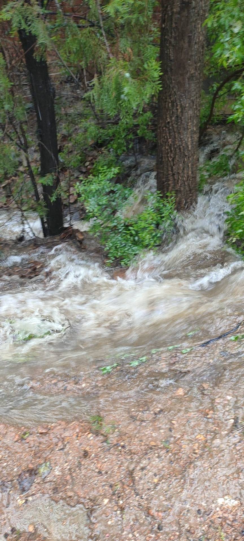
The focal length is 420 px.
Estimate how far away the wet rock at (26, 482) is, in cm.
265.2
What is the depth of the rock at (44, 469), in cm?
270.9
